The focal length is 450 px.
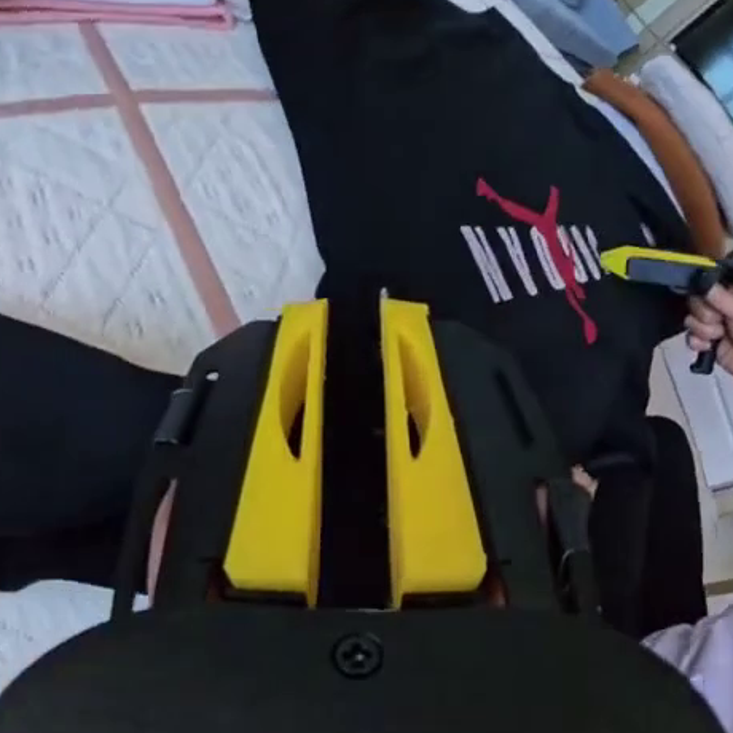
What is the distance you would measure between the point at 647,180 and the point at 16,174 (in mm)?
705

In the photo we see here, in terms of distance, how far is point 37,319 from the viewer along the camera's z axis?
133mm

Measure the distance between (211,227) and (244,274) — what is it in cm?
2.7

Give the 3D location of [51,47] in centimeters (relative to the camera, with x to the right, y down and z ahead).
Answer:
(-17.1, -17.0, 16.4)

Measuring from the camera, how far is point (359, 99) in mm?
265

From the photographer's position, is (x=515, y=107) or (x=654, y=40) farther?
(x=654, y=40)

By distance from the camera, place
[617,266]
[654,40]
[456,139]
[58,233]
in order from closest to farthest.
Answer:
[58,233] → [456,139] → [617,266] → [654,40]

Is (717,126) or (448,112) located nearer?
(448,112)

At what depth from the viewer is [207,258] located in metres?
0.180

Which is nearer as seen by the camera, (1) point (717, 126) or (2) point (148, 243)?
(2) point (148, 243)

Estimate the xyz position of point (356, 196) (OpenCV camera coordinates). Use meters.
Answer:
(-0.005, -0.095, 0.239)

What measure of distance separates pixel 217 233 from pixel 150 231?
3.1 cm

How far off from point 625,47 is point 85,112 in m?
3.585

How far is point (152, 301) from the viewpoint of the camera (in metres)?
0.161

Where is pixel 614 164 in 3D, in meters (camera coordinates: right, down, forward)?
(0.349, -0.268, 0.526)

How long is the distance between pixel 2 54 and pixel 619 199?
0.619 m

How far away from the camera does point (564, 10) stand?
1861 millimetres

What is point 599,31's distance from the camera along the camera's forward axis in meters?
2.286

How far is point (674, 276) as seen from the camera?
0.367 metres

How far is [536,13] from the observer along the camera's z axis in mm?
1624

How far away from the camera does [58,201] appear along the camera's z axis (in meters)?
0.148

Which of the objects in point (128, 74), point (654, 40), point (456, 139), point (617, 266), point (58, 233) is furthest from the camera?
point (654, 40)

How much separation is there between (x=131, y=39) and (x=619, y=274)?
1.519 feet
